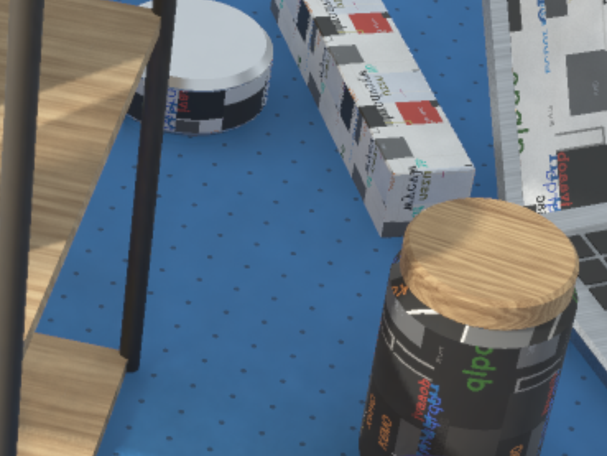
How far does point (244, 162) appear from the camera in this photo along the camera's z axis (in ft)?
3.744

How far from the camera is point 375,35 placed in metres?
1.176

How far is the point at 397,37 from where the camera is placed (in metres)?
1.177

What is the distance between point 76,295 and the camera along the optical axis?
1.042 metres

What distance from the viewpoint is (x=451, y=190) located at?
1.097 metres

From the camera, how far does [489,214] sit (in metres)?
0.929

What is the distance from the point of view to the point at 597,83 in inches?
43.54

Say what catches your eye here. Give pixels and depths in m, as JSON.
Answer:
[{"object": "can", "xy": [213, 69], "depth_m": 1.141}]

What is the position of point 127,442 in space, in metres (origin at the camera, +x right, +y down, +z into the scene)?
(-0.075, 0.092, 0.968)

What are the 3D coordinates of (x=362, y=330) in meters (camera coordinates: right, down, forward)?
(0.027, 0.047, 1.048)

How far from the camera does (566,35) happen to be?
109.6 centimetres
